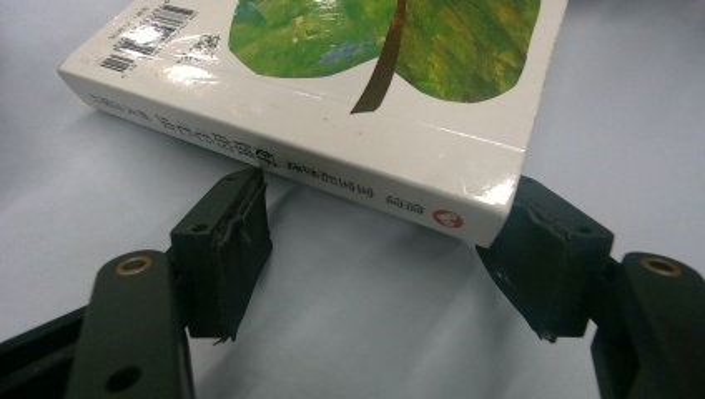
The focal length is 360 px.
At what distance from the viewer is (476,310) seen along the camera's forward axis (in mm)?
103

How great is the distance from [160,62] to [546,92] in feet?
0.434

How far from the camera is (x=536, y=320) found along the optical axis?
0.075 meters

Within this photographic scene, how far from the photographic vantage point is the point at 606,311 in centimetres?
6.6

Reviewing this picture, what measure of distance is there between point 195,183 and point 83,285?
4.0cm

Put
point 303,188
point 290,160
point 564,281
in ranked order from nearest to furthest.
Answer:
point 564,281
point 290,160
point 303,188

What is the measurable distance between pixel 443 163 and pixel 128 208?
9.2 cm

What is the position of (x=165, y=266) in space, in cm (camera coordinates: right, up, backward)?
(-3.3, -1.2, -6.4)

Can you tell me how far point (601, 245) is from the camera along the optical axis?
2.56 inches

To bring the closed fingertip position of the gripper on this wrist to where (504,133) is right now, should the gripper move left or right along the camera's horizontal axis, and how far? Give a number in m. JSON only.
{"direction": "right", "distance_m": 0.024}

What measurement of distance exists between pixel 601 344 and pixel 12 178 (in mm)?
158

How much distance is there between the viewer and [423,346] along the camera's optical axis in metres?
0.098

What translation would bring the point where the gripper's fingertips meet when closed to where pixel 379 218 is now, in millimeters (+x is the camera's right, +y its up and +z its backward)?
(-1, -4, 0)

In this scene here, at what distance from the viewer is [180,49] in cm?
10.0

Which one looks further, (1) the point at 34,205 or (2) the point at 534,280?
(1) the point at 34,205

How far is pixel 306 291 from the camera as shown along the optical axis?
0.101 meters

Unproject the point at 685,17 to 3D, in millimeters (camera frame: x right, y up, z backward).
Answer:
(149, 81, -161)

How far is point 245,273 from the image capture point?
3.17 inches

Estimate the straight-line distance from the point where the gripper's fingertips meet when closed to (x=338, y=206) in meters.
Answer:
0.014

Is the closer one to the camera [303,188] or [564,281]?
[564,281]

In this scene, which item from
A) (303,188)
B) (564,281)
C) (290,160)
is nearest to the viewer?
(564,281)

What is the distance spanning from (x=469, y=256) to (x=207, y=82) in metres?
0.089

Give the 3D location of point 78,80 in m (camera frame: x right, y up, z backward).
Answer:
(-0.076, 0.033, -0.099)

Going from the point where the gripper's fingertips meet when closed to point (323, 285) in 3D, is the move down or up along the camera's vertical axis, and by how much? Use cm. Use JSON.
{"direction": "down", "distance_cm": 2.2}

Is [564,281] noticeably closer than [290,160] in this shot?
Yes

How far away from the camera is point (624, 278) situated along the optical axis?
0.061 m

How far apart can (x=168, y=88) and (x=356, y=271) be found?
0.232ft
